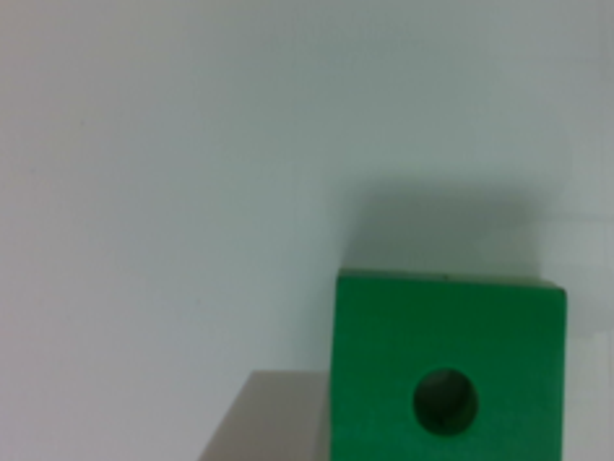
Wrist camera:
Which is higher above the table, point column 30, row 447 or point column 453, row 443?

Point column 453, row 443 is higher.

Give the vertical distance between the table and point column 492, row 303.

It's 3.5 centimeters up.

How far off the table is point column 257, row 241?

It's 0.0 centimeters up.

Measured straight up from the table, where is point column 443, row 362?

It's 3.5 centimeters up.

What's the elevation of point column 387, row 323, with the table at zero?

Its height is 3.4 centimeters.

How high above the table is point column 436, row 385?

Its height is 2.7 centimeters.

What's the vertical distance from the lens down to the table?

It's 23.0 centimeters up.

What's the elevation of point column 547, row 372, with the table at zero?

It's 3.7 centimeters up.

